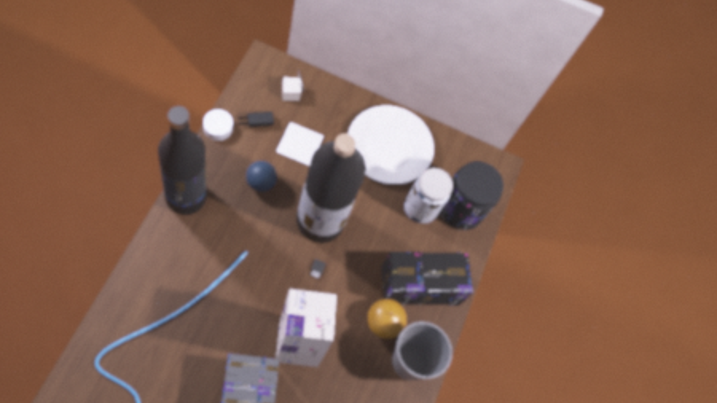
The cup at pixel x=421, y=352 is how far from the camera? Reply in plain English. About 1.34 metres from the camera.
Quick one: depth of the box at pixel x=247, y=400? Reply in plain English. That's 1.20 metres.
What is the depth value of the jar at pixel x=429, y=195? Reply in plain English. The jar at pixel x=429, y=195 sits about 1.33 metres away.
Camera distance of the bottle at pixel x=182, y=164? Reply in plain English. The depth is 1.19 metres.
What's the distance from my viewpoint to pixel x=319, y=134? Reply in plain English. I'd say 1.47 metres.
